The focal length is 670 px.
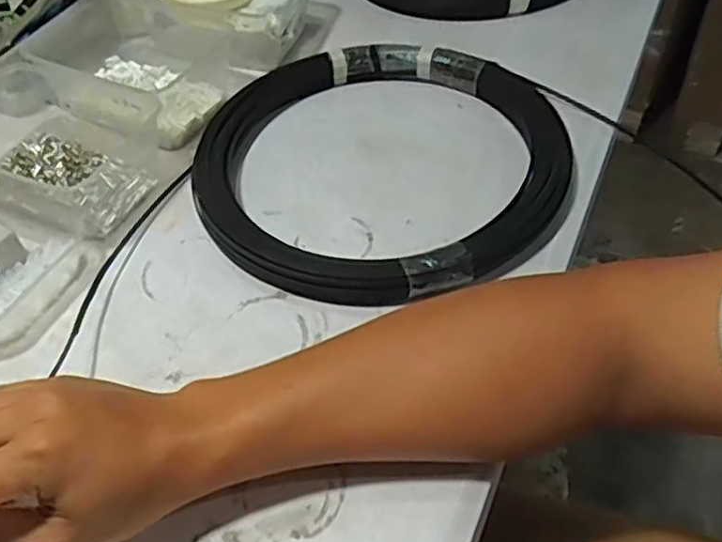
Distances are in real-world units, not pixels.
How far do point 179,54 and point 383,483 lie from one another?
20.14 inches

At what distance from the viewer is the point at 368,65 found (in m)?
0.622

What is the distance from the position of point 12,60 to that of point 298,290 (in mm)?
352

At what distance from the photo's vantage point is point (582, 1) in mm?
723

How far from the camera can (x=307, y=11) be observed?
0.731 m

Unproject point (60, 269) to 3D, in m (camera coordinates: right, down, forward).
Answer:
(-0.231, -0.002, 0.495)

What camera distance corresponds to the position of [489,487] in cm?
37.6

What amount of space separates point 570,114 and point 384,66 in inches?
6.71

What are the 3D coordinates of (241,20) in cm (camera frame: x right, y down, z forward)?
(-11.2, -23.4, 61.8)

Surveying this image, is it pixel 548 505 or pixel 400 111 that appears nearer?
pixel 548 505

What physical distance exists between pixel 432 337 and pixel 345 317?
0.117 m

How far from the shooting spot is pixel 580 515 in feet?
1.685

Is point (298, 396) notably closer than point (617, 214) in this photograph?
Yes

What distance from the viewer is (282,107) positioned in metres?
0.611

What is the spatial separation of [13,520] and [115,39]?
1.758 feet

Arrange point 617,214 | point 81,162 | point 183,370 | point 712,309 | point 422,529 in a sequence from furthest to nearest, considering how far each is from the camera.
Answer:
1. point 617,214
2. point 81,162
3. point 183,370
4. point 422,529
5. point 712,309

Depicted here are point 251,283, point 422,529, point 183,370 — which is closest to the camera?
point 422,529

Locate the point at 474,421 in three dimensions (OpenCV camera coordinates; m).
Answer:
(0.058, 0.077, 0.351)

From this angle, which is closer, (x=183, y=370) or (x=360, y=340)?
(x=360, y=340)

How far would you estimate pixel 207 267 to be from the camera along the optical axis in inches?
19.80

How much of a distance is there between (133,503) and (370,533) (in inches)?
5.00

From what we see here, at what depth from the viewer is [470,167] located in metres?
0.556

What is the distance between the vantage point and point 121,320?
47.1 centimetres
